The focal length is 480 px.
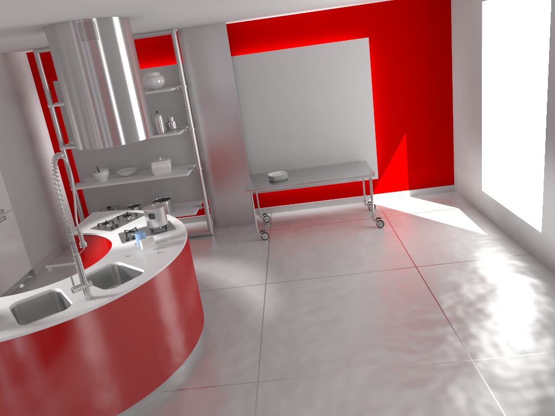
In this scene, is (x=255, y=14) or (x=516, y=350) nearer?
(x=516, y=350)

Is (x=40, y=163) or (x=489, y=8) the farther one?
(x=40, y=163)

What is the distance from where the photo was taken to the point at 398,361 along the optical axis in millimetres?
3421

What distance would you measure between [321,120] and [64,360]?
14.2 feet

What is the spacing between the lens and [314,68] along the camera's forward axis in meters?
6.00

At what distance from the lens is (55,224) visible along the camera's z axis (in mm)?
6484

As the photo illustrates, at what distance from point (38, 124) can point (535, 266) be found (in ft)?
20.0

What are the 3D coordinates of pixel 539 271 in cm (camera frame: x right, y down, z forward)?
(237, 58, 435)

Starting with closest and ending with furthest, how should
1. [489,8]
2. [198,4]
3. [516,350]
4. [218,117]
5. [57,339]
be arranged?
[57,339] → [516,350] → [198,4] → [489,8] → [218,117]

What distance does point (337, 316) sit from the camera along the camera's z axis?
409 cm

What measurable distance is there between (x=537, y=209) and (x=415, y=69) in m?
2.42

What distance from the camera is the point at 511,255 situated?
4709mm

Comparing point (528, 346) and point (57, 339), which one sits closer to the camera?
point (57, 339)

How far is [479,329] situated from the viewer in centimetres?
365

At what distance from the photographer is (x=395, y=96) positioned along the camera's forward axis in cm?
639

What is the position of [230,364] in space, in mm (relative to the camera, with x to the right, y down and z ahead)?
(-360, 1190, 3646)

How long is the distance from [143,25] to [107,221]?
1.94m

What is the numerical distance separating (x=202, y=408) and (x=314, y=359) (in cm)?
87

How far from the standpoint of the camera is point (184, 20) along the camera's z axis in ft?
15.8

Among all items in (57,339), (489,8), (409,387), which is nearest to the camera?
(57,339)

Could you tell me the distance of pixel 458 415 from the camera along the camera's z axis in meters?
2.87

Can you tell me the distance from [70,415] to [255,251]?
2.98 m

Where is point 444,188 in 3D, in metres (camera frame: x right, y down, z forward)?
(2.34, -0.28, 6.76)
